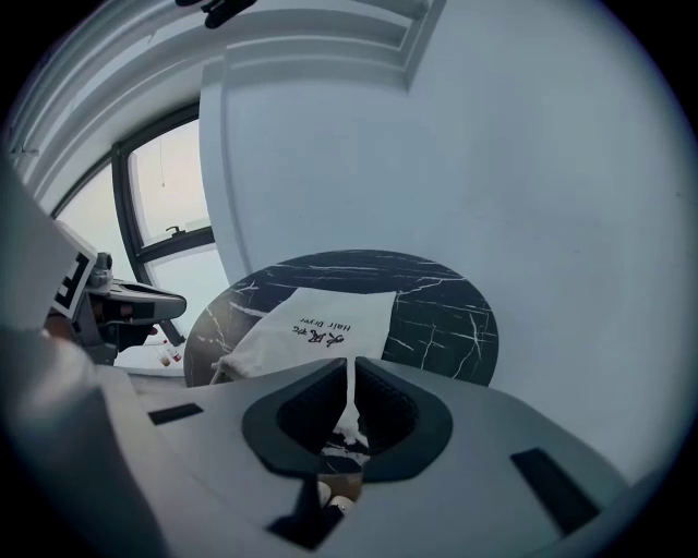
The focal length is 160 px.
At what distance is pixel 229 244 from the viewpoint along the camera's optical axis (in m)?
0.645

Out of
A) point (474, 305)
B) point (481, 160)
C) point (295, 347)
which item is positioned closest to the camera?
point (295, 347)

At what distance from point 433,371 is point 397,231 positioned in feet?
2.553

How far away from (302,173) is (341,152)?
8.23 inches

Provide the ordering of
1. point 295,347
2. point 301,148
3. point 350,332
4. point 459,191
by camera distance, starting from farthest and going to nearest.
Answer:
point 301,148 → point 459,191 → point 350,332 → point 295,347

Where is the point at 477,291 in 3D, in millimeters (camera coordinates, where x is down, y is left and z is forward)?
(34, -342, 372)

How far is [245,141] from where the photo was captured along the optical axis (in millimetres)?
519

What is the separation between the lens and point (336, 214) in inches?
29.85

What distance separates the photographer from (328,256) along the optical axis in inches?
29.28

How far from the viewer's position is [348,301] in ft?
1.246

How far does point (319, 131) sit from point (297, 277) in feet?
2.164

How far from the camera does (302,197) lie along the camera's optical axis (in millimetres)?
691

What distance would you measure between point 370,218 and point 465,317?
654 millimetres

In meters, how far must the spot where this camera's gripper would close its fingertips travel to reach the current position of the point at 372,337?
0.180

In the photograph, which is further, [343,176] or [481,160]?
[343,176]

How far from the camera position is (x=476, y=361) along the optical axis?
7.88 inches

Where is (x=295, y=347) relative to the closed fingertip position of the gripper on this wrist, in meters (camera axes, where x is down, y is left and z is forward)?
(0.062, 0.084, 0.151)

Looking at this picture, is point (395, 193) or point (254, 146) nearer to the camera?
point (254, 146)

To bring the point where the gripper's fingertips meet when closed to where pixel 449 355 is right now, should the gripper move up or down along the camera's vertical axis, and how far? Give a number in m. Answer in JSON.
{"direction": "down", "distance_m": 0.068}

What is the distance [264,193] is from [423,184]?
30.44 inches

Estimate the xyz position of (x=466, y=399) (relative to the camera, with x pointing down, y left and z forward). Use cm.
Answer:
(5.0, -4.9, 5.0)

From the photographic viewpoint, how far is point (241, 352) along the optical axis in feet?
0.764

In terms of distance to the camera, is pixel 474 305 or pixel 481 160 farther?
pixel 481 160

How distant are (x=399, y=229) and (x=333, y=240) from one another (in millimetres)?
370

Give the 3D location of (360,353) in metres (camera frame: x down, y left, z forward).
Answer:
(0.117, -0.018, 0.242)

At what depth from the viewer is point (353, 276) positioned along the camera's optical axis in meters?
0.524

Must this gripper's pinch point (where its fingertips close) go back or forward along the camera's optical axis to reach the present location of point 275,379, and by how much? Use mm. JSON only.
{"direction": "back", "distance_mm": 36}
